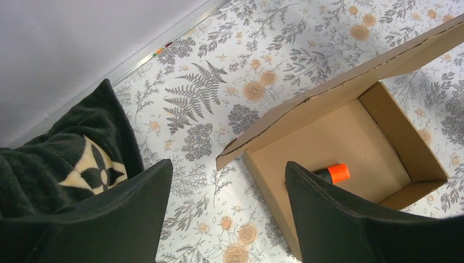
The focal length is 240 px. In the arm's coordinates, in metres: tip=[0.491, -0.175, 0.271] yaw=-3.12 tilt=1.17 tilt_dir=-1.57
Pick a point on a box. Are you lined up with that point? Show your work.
Box: pixel (342, 123)
Going straight down, the gripper lands at: (225, 189)
Error right in the picture ~ 0.216 m
Error up in the picture ~ 0.120 m
Picture right, in the arm's axes = (cos(yaw), sin(yaw)) = (cos(-3.12), sin(-3.12)) = (-1.000, -0.022)
Picture up, in the arm's axes = (-sin(yaw), cos(yaw)) = (0.022, -1.000)
Move = error right * picture right + error up * picture up = 0.216 * (-1.000, -0.022) + 0.120 * (0.022, -1.000) = (-0.213, -0.125) m
New position = tip + move = (0.491, -0.175) + (-0.213, -0.125) = (0.278, -0.300) m
Distance to move = sqrt((-0.213)**2 + (-0.125)**2) = 0.247 m
Lined up (within 0.02 m)? 0.247 >= 0.02, so no
